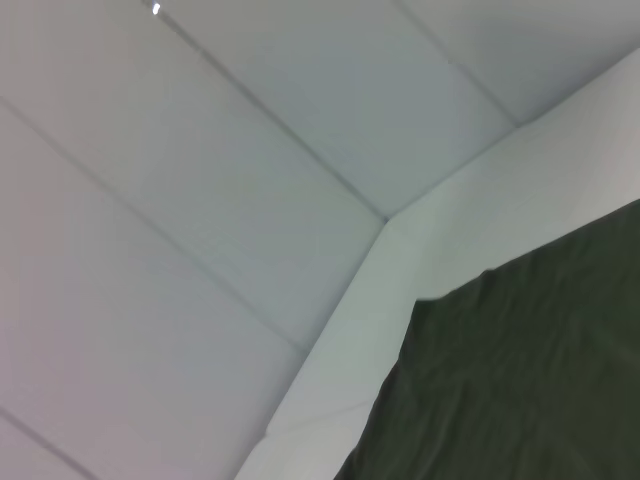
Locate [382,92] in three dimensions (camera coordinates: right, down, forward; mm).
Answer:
(109, -289, 1168)

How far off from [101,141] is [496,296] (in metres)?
0.744

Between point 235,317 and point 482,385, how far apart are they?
61.0 centimetres

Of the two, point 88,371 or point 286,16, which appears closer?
point 88,371

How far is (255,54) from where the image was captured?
1213 mm

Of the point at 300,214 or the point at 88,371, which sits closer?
the point at 88,371

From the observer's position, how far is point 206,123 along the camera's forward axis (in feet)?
3.987

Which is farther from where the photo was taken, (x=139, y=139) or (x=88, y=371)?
(x=139, y=139)

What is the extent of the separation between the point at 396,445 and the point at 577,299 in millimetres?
229

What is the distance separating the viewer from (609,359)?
45.5cm

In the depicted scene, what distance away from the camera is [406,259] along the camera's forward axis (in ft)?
3.489

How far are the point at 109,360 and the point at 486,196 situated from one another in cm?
64.4

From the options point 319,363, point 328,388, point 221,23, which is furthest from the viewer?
point 221,23

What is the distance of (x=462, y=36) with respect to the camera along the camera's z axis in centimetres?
104.1

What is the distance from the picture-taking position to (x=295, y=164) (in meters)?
1.303

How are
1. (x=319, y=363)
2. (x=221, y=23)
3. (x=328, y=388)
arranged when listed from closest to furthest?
(x=328, y=388) < (x=319, y=363) < (x=221, y=23)

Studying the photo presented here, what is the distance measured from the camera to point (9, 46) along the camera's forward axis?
41.00 inches

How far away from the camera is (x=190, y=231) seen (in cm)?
111.2

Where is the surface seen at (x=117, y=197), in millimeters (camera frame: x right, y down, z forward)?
(-361, -78, 1055)

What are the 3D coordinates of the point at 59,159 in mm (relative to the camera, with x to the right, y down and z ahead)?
(-444, -138, 1018)

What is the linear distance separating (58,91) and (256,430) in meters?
0.678

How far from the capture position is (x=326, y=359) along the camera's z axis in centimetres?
102.5

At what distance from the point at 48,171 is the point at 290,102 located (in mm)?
490
